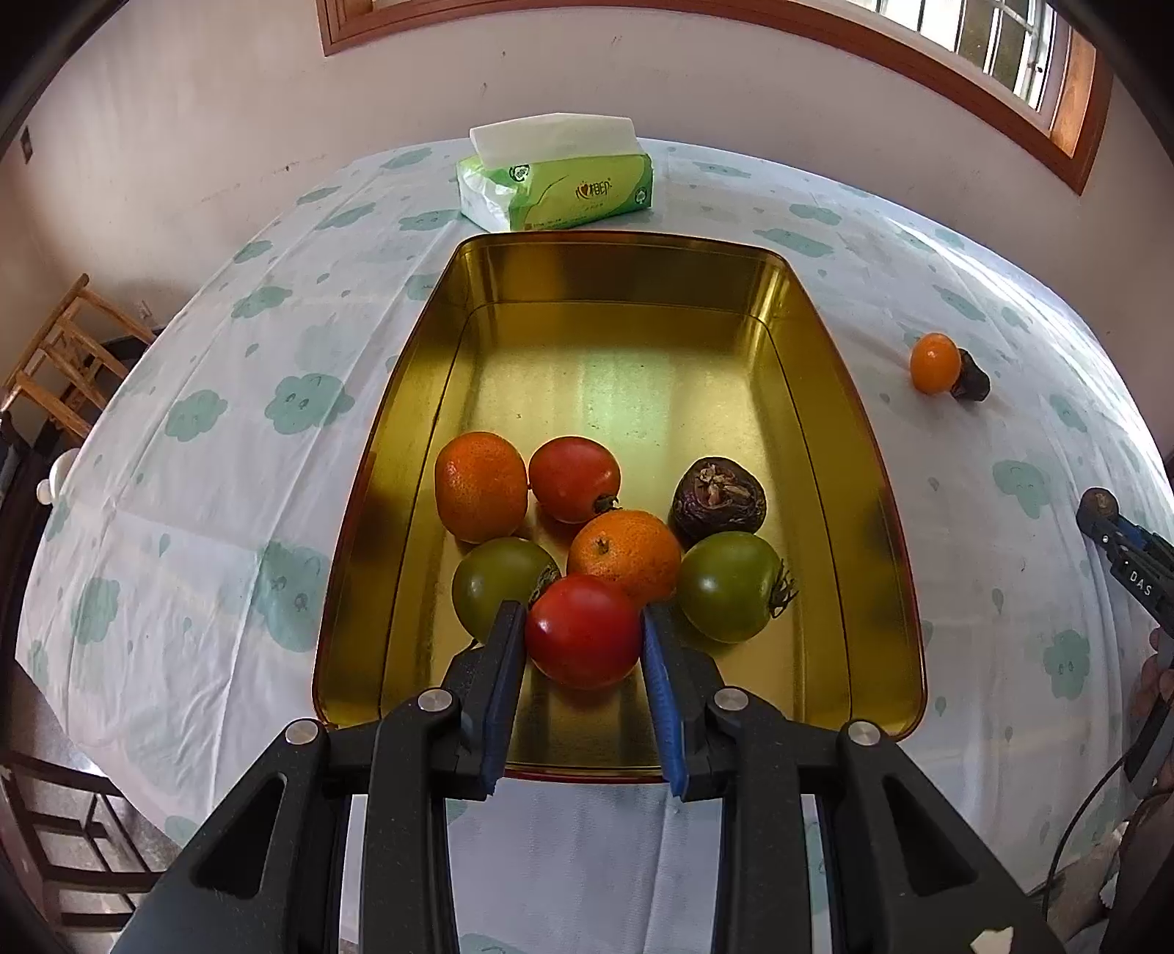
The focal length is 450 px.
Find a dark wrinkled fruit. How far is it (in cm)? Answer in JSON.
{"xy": [719, 494], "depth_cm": 15.9}
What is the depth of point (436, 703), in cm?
7.5
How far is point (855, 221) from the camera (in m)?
0.354
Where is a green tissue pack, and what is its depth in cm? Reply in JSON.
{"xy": [560, 170], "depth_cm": 25.7}
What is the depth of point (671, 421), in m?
0.204
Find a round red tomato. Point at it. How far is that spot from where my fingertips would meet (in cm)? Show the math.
Where the fingertips would meet: at (583, 616), depth ≈ 13.1 cm
Round red tomato: at (580, 627), depth ≈ 10.6 cm
Ahead = object depth - fingertip depth = 10.6 - 13.1 = -2.5 cm
Right of the fingertips ≈ -0.1 cm
Down from the fingertips ≈ -0.4 cm
Straight-line distance = √(ahead² + right² + down²) = √((-2.5)² + (-0.1)² + (-0.4)²) = 2.5 cm
